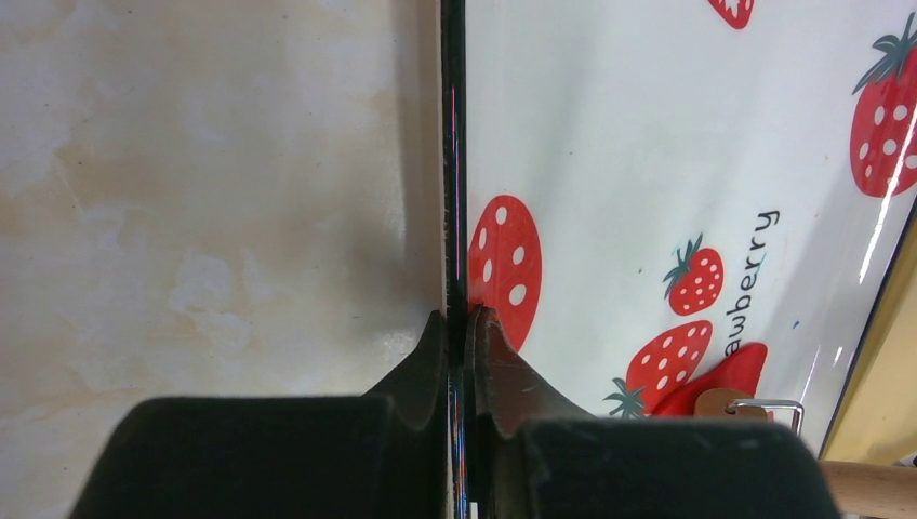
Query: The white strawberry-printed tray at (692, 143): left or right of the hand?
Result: right
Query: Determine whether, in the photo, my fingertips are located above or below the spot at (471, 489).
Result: above
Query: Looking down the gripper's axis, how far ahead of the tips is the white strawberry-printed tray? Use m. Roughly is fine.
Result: 0.06
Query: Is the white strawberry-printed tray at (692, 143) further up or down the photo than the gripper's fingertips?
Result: up
